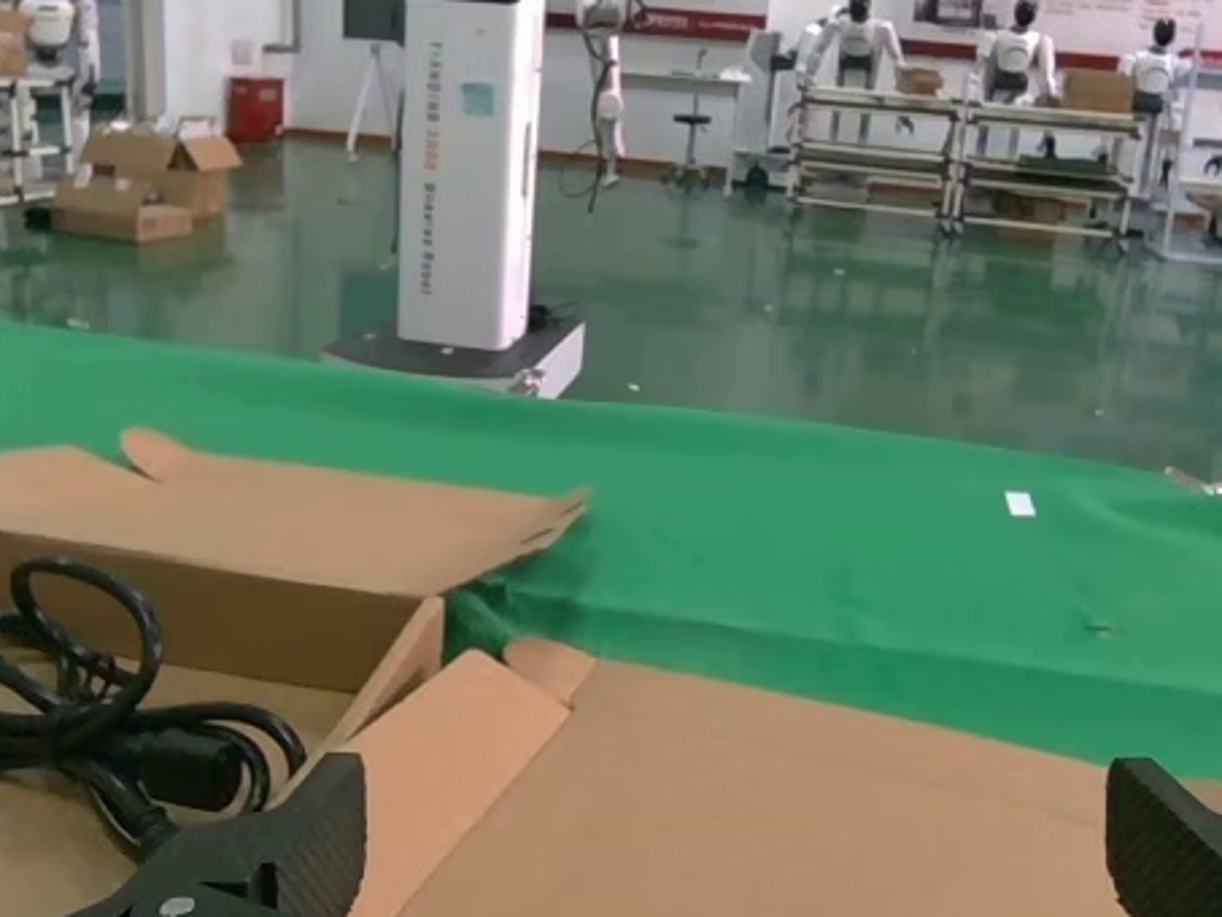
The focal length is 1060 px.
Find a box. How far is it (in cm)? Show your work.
Position in the image: (1091, 93)
Edge pixels: (1063, 88), (1130, 94)
Size in the image = sqrt((1130 - 1063)^2 + (94 - 88)^2) = 67 px
Real size ≈ 37.3 cm
Depth = focal length * real size / size in the image = 1060 * 37.3 / 67 = 590.1 cm
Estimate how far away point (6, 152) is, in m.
4.79
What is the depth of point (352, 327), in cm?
362.7
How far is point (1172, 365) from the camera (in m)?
3.88
